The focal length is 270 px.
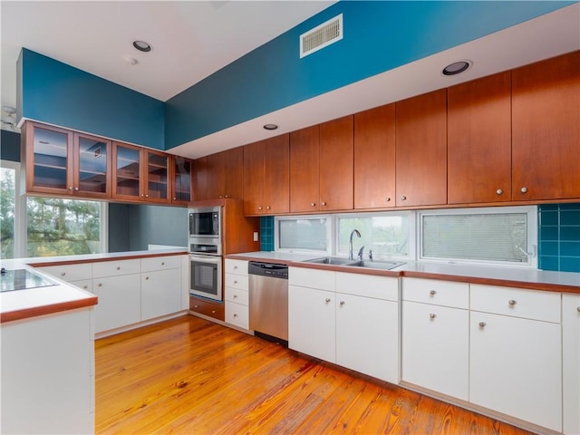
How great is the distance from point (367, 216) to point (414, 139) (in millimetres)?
901

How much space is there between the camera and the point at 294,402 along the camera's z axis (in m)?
1.84

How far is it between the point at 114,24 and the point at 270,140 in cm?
165

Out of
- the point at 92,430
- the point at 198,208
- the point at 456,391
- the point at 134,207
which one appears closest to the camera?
the point at 92,430

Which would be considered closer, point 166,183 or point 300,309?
point 300,309

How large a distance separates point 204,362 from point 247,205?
175 centimetres

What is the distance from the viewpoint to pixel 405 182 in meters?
2.14

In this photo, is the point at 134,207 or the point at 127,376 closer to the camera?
the point at 127,376

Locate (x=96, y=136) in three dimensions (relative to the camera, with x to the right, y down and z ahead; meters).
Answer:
(-2.13, -0.89, 2.93)

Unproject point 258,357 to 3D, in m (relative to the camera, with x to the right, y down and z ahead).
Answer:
(-0.29, 1.29, 2.46)

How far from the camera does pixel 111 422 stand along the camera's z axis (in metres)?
1.65

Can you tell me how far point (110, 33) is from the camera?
2.22 metres

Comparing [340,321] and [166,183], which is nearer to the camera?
[340,321]

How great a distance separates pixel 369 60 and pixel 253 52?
1241mm

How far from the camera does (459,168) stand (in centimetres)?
192

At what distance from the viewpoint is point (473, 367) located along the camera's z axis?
1.67m

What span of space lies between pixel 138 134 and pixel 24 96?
1.00m

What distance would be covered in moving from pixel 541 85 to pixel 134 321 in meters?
4.19

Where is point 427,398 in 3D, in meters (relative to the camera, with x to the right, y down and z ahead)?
(0.96, 1.26, 1.86)

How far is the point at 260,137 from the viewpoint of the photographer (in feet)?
10.1

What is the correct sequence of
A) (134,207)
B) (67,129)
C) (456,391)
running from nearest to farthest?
(456,391)
(67,129)
(134,207)

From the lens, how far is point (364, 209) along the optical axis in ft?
7.75

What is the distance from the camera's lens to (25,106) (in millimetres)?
2420
